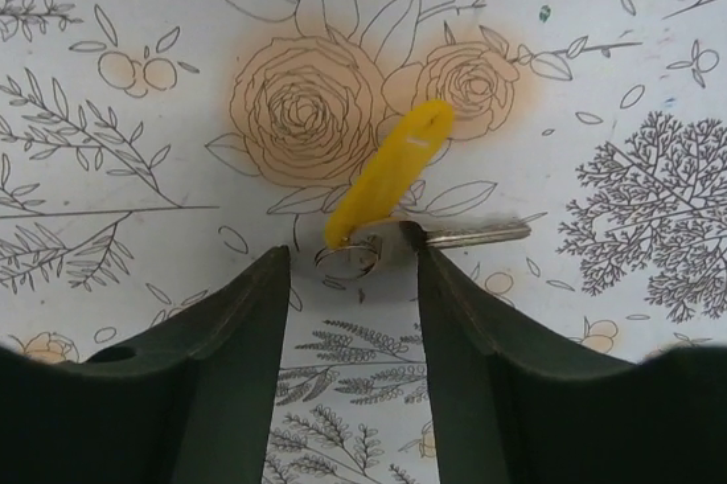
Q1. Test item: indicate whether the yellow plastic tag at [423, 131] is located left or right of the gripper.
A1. Right

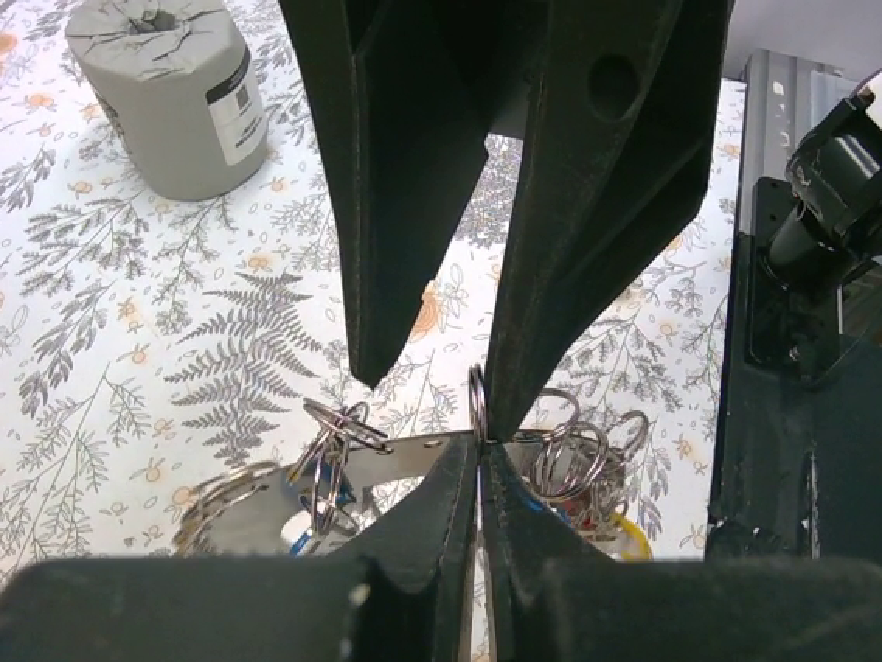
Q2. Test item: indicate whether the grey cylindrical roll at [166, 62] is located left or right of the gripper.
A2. Left

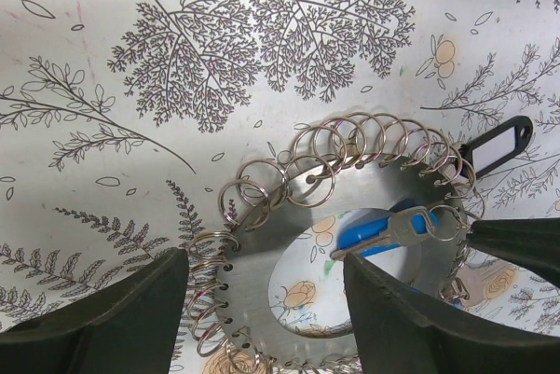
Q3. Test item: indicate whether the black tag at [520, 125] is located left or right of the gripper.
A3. Right

